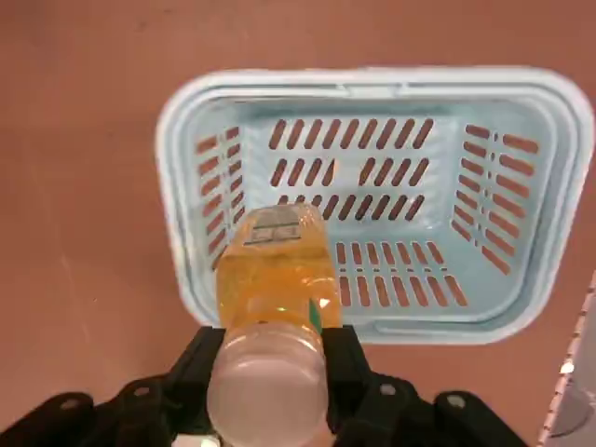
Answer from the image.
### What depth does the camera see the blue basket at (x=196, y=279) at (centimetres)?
31.9

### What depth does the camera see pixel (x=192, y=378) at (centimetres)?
10.7

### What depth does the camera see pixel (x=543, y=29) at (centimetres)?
38.5

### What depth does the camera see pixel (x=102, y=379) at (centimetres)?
61.1

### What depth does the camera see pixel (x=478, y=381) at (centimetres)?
58.0

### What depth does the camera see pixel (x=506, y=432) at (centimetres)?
8.2

